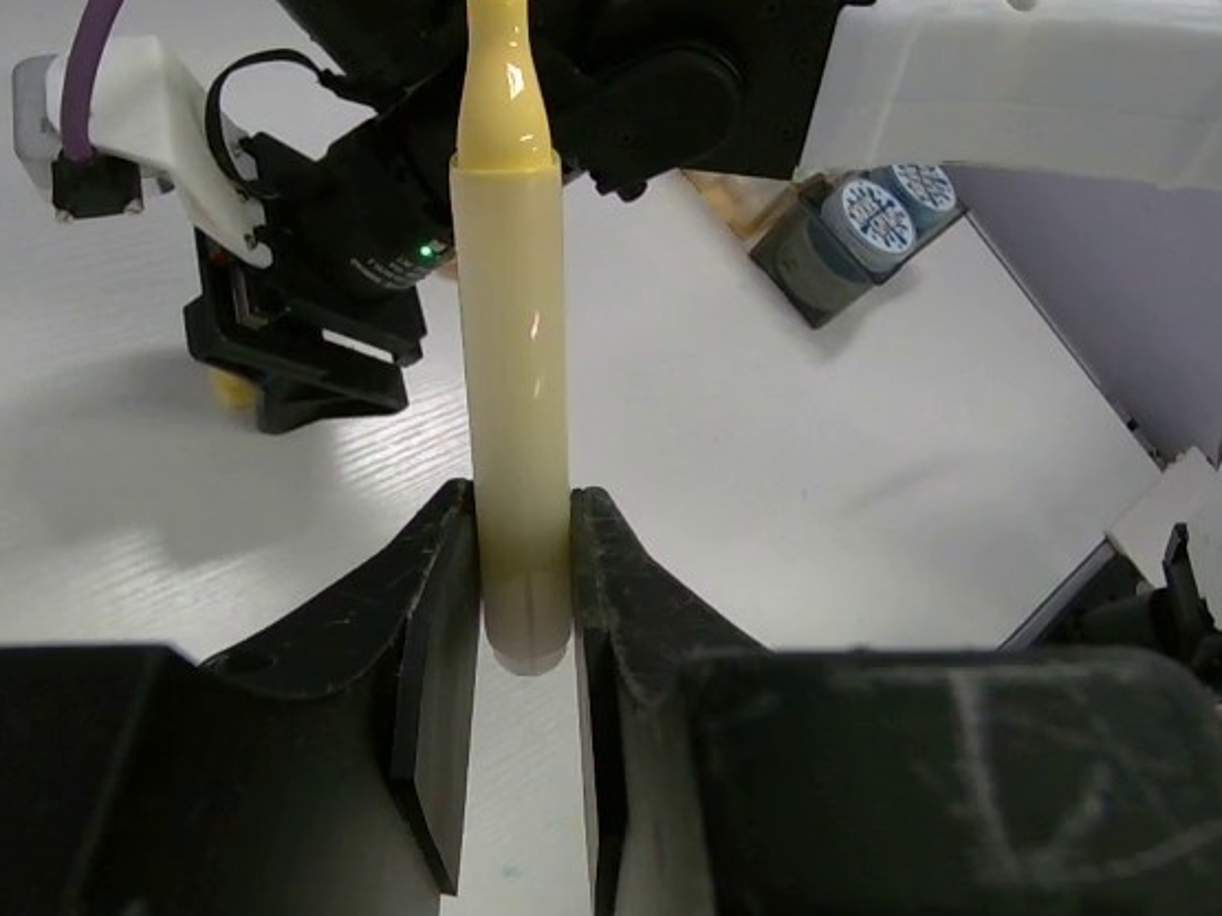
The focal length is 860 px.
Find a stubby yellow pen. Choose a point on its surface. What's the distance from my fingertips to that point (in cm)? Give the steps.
Where the fingertips would meet: pixel (527, 500), depth ≈ 14.9 cm
Stubby yellow pen: pixel (511, 241), depth ≈ 10.5 cm
Ahead = object depth − fingertip depth = 10.5 − 14.9 = -4.4 cm
Right of the fingertips ≈ 0.0 cm
Down from the fingertips ≈ -3.6 cm
Total distance = √(ahead² + right² + down²) = √((-4.4)² + 0.0² + (-3.6)²) = 5.7 cm
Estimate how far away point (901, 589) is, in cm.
51.4
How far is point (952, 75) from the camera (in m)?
0.227
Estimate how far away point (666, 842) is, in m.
0.031
